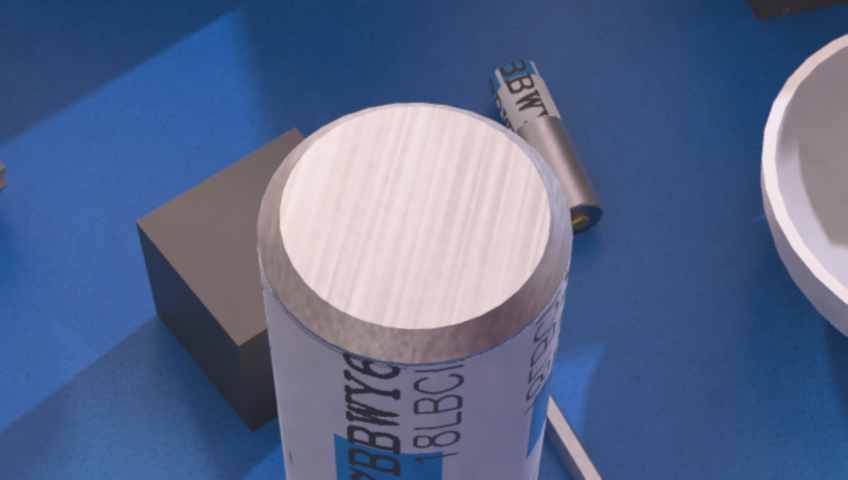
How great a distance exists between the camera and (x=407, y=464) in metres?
0.30

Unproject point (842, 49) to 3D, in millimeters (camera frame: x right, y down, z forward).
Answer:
(105, -48, 425)

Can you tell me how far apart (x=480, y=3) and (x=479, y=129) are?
0.658 ft

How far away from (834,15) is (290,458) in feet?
0.78

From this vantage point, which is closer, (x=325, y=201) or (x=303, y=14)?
(x=325, y=201)

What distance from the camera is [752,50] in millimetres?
477

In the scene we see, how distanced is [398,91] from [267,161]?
0.247 feet

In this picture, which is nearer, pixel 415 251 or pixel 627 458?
pixel 415 251

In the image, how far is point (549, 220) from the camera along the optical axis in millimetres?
281

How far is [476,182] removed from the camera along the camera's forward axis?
0.28 m

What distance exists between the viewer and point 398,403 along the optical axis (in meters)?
0.28

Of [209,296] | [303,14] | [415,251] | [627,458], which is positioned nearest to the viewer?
[415,251]

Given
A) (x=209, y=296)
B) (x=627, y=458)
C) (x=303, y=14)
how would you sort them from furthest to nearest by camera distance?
(x=303, y=14) > (x=627, y=458) > (x=209, y=296)

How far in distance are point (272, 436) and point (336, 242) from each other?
140mm

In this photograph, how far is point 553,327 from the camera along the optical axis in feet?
0.95

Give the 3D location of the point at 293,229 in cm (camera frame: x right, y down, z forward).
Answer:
(-2.2, -0.2, 27.9)

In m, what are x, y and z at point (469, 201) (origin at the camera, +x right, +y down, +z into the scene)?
(0.008, -0.006, 0.283)

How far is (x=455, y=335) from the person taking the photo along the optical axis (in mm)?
270

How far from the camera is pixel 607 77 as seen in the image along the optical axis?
471 millimetres

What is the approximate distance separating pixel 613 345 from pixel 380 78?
10.4 centimetres

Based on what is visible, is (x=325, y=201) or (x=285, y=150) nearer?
(x=325, y=201)

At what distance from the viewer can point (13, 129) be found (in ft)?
1.50

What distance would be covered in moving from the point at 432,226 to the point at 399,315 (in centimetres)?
1.8
